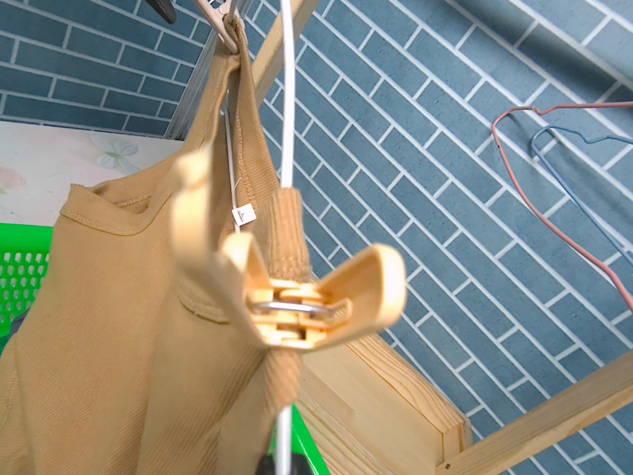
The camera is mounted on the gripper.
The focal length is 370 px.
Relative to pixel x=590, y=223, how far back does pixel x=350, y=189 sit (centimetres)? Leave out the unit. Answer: 13.6
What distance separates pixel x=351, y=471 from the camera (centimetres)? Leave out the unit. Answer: 43.3
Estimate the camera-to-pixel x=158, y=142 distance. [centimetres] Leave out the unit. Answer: 72.1
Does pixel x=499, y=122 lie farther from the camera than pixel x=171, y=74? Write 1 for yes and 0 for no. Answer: 0
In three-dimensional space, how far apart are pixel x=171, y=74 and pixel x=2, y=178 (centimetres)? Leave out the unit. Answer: 40.0
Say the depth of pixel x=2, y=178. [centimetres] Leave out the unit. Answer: 41.7
